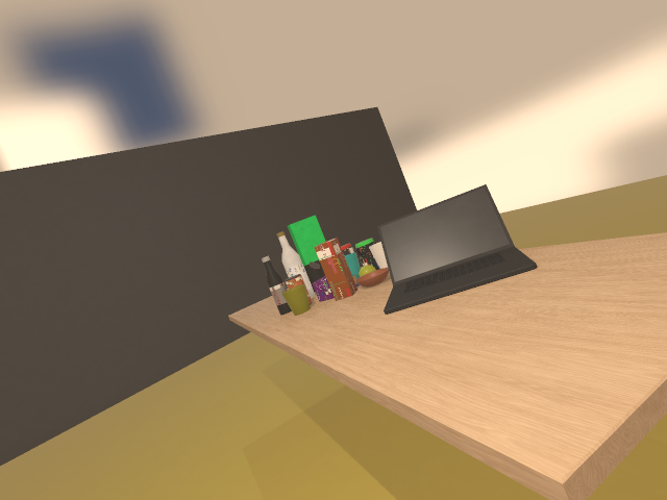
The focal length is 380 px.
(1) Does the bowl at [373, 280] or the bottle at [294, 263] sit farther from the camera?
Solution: the bottle
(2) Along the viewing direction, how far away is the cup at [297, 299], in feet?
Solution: 4.3 feet
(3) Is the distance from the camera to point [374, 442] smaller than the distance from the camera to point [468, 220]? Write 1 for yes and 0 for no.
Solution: 0
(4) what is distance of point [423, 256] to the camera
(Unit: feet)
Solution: 3.7 feet
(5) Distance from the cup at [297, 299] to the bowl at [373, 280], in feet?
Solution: 0.9 feet
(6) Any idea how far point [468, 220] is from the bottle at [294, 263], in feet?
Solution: 2.4 feet
